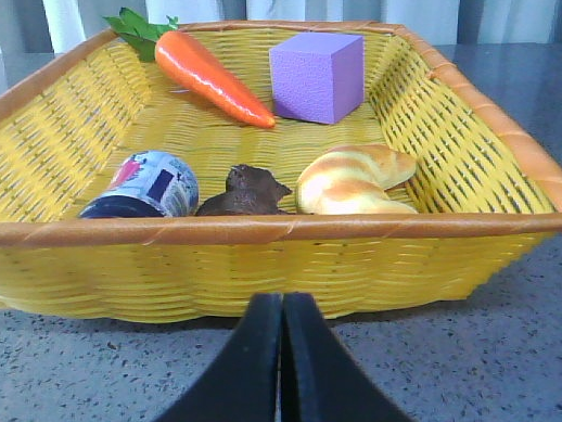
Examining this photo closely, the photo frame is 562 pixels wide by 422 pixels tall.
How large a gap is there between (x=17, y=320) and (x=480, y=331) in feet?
0.753

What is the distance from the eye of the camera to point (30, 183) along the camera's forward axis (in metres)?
0.307

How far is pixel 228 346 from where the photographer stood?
8.9cm

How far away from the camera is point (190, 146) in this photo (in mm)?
421

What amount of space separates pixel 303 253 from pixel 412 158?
17.0 centimetres

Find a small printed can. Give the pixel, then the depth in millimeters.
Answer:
[143,184], 260 millimeters

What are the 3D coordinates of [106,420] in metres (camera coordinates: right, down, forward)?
(-0.072, 0.086, 0.224)

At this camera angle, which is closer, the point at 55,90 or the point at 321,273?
the point at 321,273

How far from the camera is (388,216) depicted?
194 millimetres

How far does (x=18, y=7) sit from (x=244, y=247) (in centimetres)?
70.7

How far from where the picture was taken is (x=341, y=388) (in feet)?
0.252

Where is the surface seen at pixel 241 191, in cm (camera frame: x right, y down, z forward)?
(-2.0, -1.0, 27.6)

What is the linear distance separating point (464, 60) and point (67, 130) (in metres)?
0.477

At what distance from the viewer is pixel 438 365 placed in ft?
0.786

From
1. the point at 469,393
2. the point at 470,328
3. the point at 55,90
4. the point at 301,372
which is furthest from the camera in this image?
the point at 55,90

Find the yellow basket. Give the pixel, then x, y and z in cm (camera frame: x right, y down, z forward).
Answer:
(263, 257), at (-0.7, 1.8, 20.8)

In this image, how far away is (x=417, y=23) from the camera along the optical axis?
27.54 inches

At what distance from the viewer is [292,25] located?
51.8 cm

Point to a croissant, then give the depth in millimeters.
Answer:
(353,178), 274 millimeters

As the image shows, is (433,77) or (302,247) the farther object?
(433,77)
